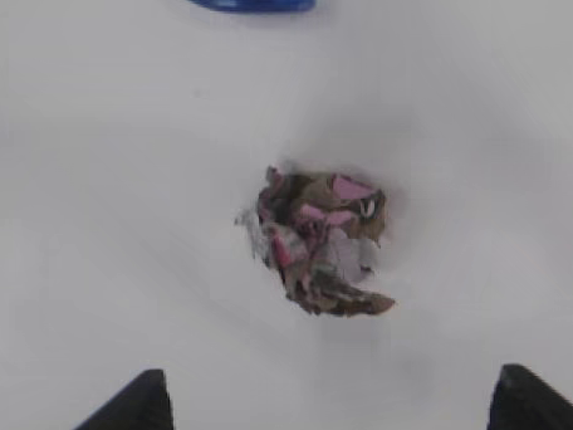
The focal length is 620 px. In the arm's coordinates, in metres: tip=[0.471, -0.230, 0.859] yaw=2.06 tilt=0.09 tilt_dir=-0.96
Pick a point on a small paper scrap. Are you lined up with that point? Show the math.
Small paper scrap: pixel (309, 223)
Spot straight below the gripper: (339, 279)
Error right in the picture ≈ -0.009 m
Error up in the picture ≈ 0.014 m
Picture right, in the arm's axes = (cos(yaw), sin(yaw)) = (cos(2.06), sin(2.06)) = (-0.470, 0.883)
Picture up, in the arm's axes = (-sin(yaw), cos(yaw)) = (-0.883, -0.470)
Move = error right × picture right + error up × picture up = -0.009 × (-0.470, 0.883) + 0.014 × (-0.883, -0.470) = (-0.008, -0.015) m
Target = tip + move = (0.471, -0.230) + (-0.008, -0.015) = (0.463, -0.245) m
Length of the move = √((-0.008)² + (-0.015)²) = 0.017 m
Lined up (within 0.02 m)? 0.017 < 0.02, so yes
